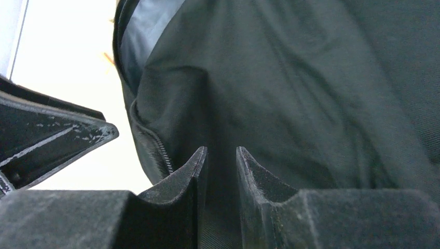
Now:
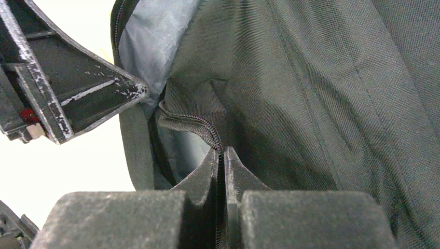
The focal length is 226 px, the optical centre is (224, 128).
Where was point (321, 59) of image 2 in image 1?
[298, 44]
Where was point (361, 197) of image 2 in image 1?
on the gripper
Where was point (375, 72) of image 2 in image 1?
[344, 49]
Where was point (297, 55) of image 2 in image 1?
[278, 43]
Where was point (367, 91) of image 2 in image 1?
[339, 66]
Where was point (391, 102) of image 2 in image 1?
[360, 74]
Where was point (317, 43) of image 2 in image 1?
[293, 30]
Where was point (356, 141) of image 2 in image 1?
[336, 114]
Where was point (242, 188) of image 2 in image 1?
on the gripper
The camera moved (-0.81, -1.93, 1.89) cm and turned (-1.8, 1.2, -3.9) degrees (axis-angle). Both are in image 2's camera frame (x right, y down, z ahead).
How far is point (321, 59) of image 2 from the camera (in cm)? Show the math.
Match in image 1: (298, 44)
Lens distortion: small
With the camera's turn undone = (298, 44) rotated by (1.8, -1.2, 3.9) degrees = (299, 42)
Parallax in x = 299 - 321 = -22 px
Pixels from centre = 299 - 224 = 75 px
Depth = (focal length * move right - pixels from centre * move ahead) / parallax = (226 * (-0.81) - 75 * 1.89) / (-22) = (-183.06 - 141.75) / (-22) = -324.81 / (-22) = 14.8 cm
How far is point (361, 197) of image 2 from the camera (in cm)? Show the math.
Match in image 1: it moves with the camera, so can't triangulate
Estimated depth: about 3.4 cm
